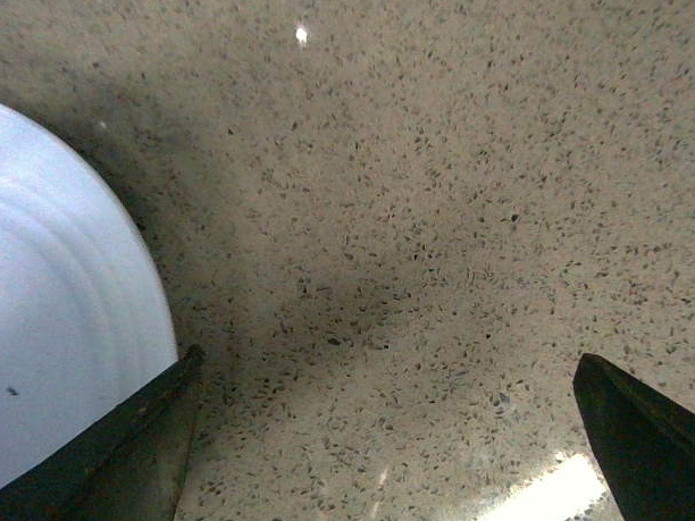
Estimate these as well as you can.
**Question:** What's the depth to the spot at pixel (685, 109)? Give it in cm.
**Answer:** 18.5 cm

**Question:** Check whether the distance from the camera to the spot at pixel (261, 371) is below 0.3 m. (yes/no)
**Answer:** yes

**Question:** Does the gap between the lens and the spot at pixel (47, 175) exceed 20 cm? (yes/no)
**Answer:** no

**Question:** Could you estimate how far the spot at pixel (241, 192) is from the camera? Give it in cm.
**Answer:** 16.8 cm

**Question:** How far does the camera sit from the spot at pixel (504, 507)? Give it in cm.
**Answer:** 15.2 cm

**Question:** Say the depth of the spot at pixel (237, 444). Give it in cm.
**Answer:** 15.1 cm

